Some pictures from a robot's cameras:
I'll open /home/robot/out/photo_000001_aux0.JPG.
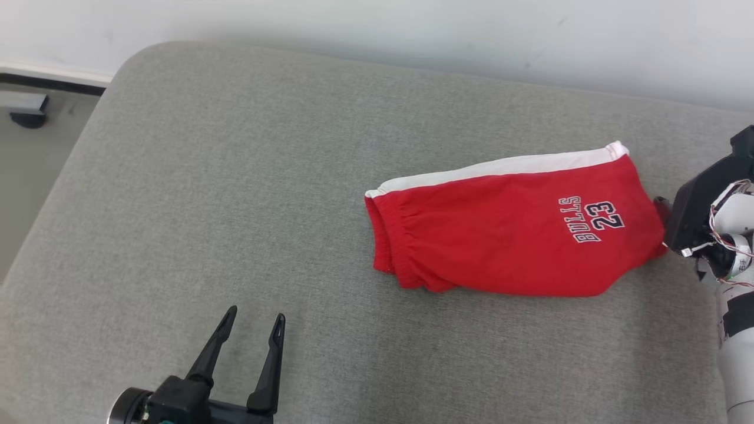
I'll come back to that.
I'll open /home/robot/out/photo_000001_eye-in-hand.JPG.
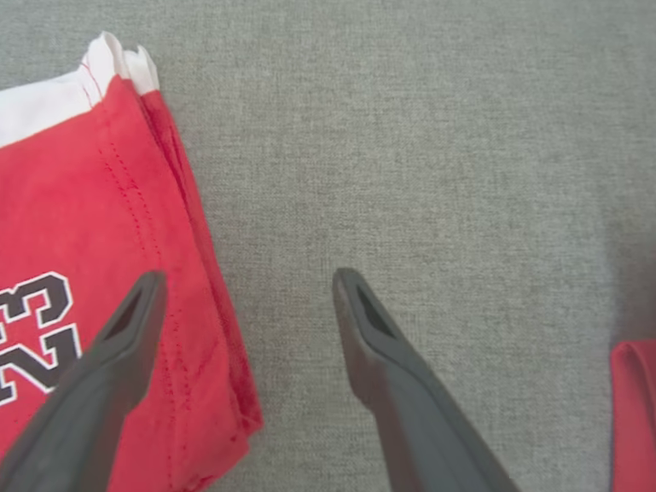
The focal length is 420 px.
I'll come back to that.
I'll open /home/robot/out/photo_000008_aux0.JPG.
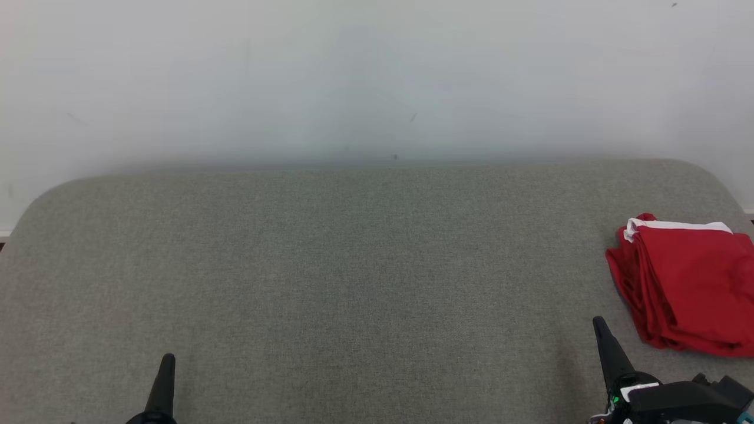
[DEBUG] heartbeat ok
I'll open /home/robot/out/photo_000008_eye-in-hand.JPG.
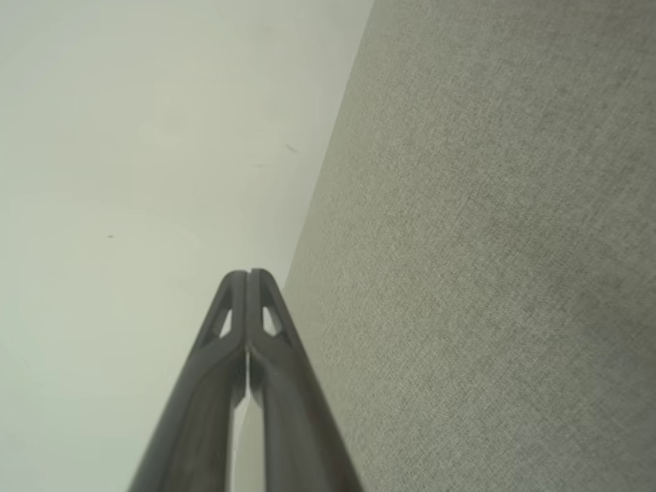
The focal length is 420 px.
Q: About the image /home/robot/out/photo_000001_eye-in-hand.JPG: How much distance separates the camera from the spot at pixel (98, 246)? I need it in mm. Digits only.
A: 120
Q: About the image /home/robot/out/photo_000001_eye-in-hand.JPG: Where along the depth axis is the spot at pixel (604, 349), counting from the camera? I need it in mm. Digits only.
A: 138
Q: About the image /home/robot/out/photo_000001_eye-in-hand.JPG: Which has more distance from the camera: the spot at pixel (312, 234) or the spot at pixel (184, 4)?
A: spot at pixel (184, 4)
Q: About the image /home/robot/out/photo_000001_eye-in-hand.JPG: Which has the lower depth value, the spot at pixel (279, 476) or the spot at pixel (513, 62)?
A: spot at pixel (279, 476)
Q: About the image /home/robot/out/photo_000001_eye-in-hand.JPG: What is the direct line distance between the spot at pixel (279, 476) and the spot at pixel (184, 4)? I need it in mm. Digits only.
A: 175
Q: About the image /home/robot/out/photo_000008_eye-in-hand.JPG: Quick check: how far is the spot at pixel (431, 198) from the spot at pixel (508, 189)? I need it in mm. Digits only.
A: 58
